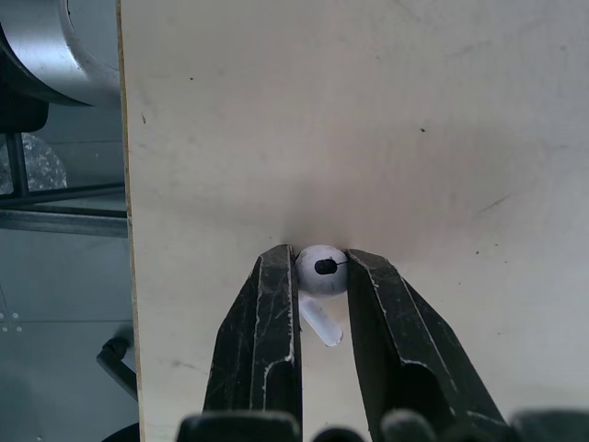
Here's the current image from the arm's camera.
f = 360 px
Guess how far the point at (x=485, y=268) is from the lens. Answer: 10.5 cm.
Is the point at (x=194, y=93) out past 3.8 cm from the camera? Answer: Yes.
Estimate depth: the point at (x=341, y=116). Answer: 9.2 cm.
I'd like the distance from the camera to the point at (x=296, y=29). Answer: 8.6 cm.
